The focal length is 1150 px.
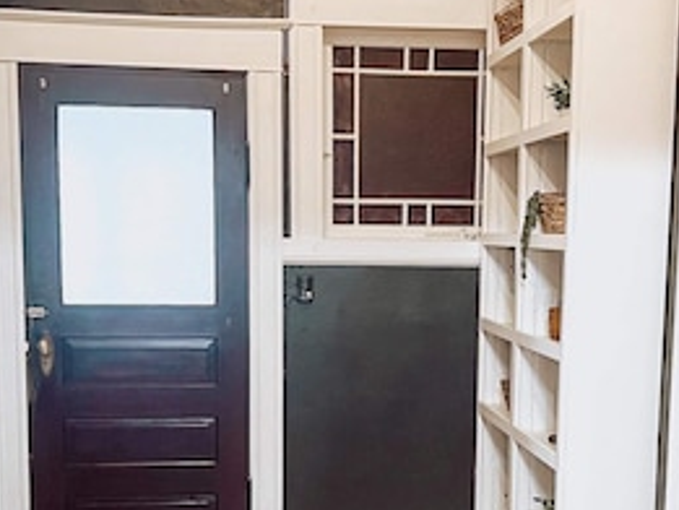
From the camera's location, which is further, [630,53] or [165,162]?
[165,162]

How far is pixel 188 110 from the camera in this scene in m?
4.46

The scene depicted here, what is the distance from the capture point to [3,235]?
4.36 m

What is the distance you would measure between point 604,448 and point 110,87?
2.30 m

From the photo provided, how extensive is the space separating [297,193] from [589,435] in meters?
1.66

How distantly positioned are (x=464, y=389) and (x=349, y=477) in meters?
0.58

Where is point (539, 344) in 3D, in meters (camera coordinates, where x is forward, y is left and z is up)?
(3.56, -0.62, -0.28)

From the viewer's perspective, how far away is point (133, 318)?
14.6 feet

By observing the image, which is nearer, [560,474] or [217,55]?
[560,474]

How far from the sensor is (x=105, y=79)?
441 cm

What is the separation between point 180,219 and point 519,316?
1385 millimetres

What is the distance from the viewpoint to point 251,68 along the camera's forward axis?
4.45 meters

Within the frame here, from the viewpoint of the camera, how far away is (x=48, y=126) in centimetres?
440

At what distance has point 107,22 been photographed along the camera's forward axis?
4.39 metres

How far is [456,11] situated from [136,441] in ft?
6.72

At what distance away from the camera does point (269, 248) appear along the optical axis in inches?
176

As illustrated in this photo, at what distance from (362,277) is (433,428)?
2.20 feet

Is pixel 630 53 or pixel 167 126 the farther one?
pixel 167 126

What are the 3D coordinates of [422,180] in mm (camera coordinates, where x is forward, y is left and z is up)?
(4571, -326, 283)

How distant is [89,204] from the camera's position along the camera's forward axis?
14.6 ft

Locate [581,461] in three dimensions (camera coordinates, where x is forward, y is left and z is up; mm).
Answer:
(3281, -699, -597)
